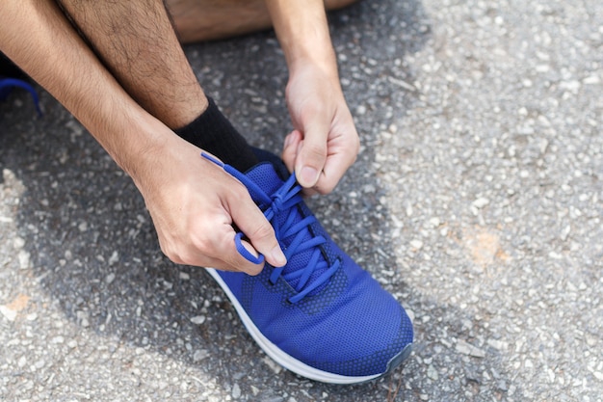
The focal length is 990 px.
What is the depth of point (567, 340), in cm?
87.4
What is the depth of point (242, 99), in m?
1.01
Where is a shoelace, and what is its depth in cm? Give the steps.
Location: (286, 231)
Edge pixels: (203, 152), (319, 285)
Apparent size = √((319 − 203)² + (285 − 152)²) = 176 px
True size ≈ 14.7 cm
Depth = focal length × true size / apparent size = 990 × 14.7 / 176 = 82.7 cm
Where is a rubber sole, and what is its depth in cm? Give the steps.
Location: (293, 361)
Edge pixels: (206, 268), (372, 380)
Apparent size = √((372 − 206)² + (380 − 268)²) = 200 px
True size ≈ 16.9 cm
Depth = focal length × true size / apparent size = 990 × 16.9 / 200 = 83.7 cm
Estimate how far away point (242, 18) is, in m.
1.03
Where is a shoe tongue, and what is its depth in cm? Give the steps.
Location: (270, 188)
Edge pixels: (260, 164), (313, 292)
Apparent size = √((313 − 260)² + (292 − 164)²) = 139 px
True size ≈ 11.5 cm
Depth = focal length × true size / apparent size = 990 × 11.5 / 139 = 81.9 cm
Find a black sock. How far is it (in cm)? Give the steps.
Location: (219, 138)
Edge pixels: (194, 120), (255, 164)
Apparent size = √((255 − 194)² + (164 − 120)²) = 75 px
True size ≈ 6.3 cm
Depth = focal length × true size / apparent size = 990 × 6.3 / 75 = 83.2 cm
